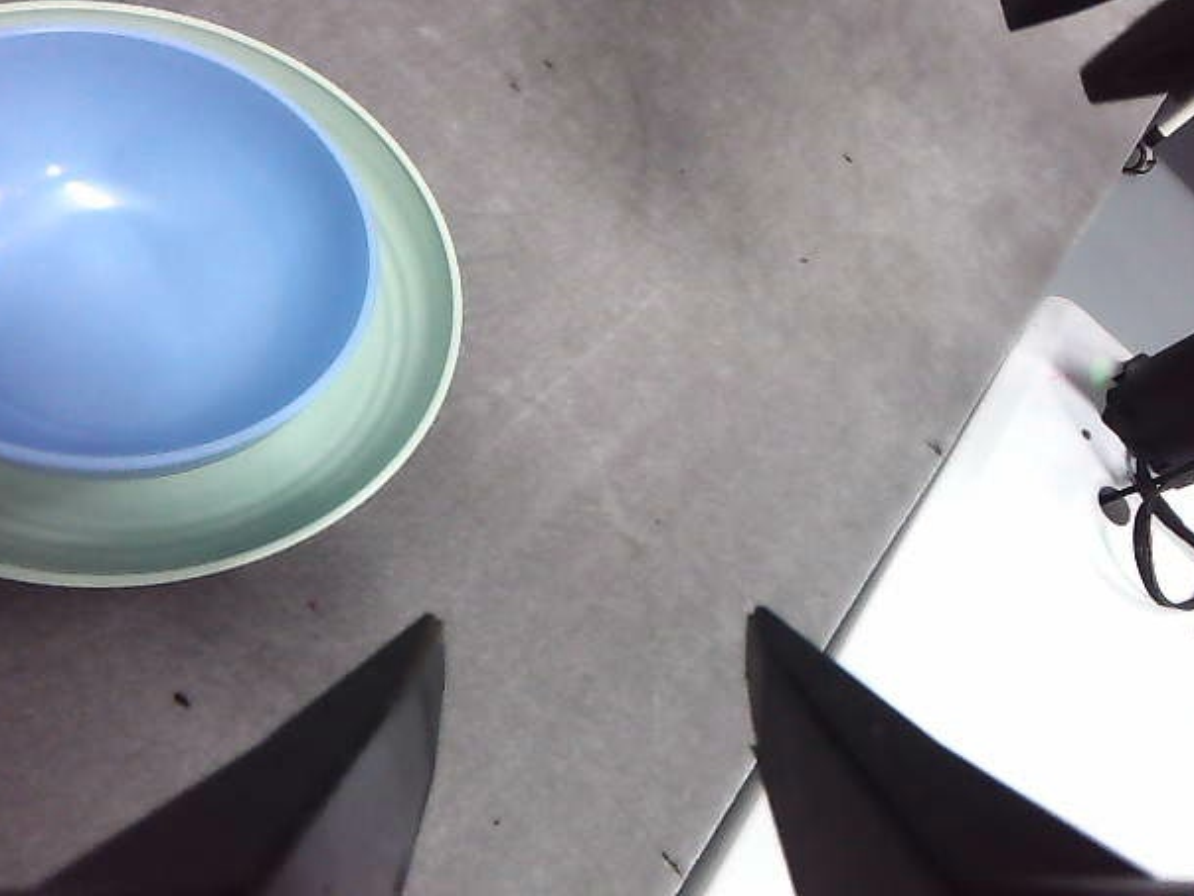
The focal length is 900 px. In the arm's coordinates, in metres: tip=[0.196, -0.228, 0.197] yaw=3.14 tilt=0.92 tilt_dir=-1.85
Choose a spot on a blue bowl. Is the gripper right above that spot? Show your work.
Blue bowl: pixel (163, 242)
Spot straight below the gripper: (402, 794)
Gap right in the picture ≈ -0.095 m
Gap up in the picture ≈ 0.154 m
Picture right, in the arm's axes = (cos(yaw), sin(yaw)) = (cos(3.14), sin(3.14)) = (-1.000, 0.002)
Picture up, in the arm's axes = (-sin(yaw), cos(yaw)) = (-0.002, -1.000)
Move = gap right · picture right + gap up · picture up = -0.095 · (-1.000, 0.002) + 0.154 · (-0.002, -1.000) = (0.095, -0.154) m
New position = tip + move = (0.196, -0.228) + (0.095, -0.154) = (0.291, -0.382) m
Length of the move = √(0.095² + (-0.154)²) = 0.181 m
Lined up (within 0.02 m)? 0.181 ≥ 0.02, so no
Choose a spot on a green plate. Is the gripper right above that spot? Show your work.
Green plate: pixel (32, 525)
Spot straight below the gripper: (402, 794)
Gap right in the picture ≈ -0.105 m
Gap up in the picture ≈ 0.056 m
Picture right, in the arm's axes = (cos(yaw), sin(yaw)) = (cos(3.14), sin(3.14)) = (-1.000, 0.002)
Picture up, in the arm's axes = (-sin(yaw), cos(yaw)) = (-0.002, -1.000)
Move = gap right · picture right + gap up · picture up = -0.105 · (-1.000, 0.002) + 0.056 · (-0.002, -1.000) = (0.105, -0.056) m
New position = tip + move = (0.196, -0.228) + (0.105, -0.056) = (0.301, -0.284) m
Length of the move = √(0.105² + (-0.056)²) = 0.119 m
Lined up (within 0.02 m)? 0.119 ≥ 0.02, so no
